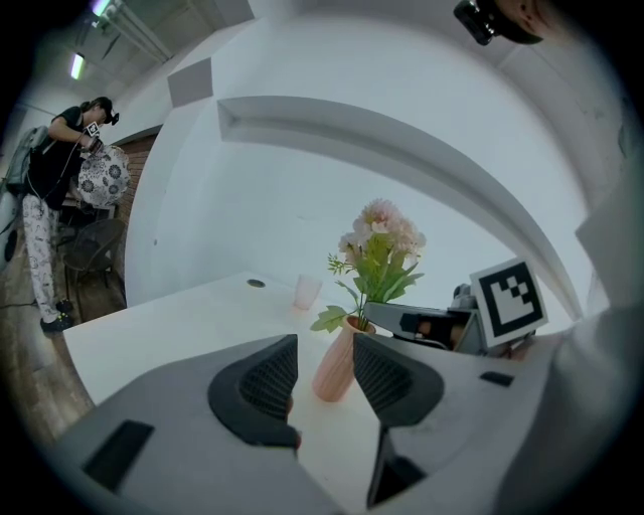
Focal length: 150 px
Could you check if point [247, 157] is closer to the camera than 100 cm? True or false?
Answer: True
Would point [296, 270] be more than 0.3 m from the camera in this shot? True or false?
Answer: True
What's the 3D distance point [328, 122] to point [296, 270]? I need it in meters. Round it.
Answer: Approximately 0.66 m.
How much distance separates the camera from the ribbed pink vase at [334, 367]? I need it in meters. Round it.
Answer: 0.18 m.
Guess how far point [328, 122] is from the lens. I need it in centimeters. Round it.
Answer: The depth is 53 cm.
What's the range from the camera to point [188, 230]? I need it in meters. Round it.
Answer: Maybe 0.63 m.
